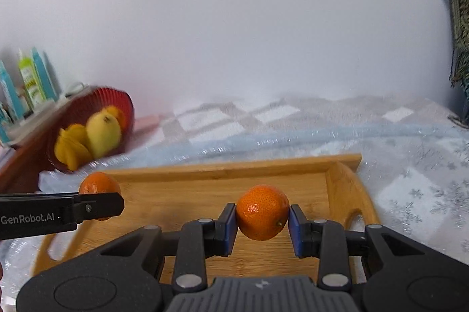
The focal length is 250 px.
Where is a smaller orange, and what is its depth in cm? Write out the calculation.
Location: (263, 208)
Opposite edges: (262, 184), (262, 240)
Size in pixels = 240 - 184 = 56 px
Actual size: about 3.2 cm
Distance from the camera = focal length * actual size / size in pixels = 250 * 3.2 / 56 = 14.3 cm
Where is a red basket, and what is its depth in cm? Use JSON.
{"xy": [91, 103], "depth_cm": 47.7}
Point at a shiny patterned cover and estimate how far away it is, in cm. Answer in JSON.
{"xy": [437, 183], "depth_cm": 24.9}
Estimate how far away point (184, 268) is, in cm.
6.3
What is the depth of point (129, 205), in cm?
28.7
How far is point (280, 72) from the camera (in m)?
0.538
